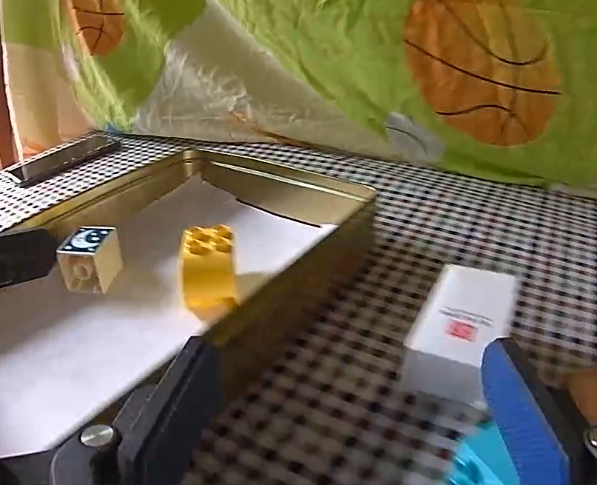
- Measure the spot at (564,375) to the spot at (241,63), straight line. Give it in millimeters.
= 460
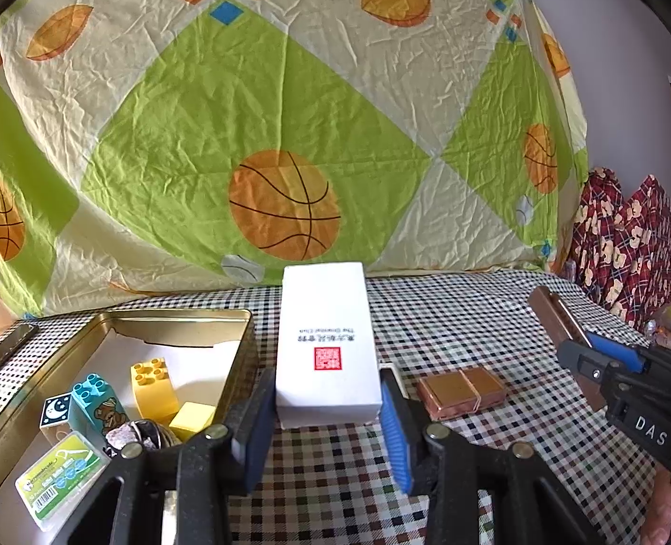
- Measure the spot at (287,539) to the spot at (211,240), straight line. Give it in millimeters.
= 362
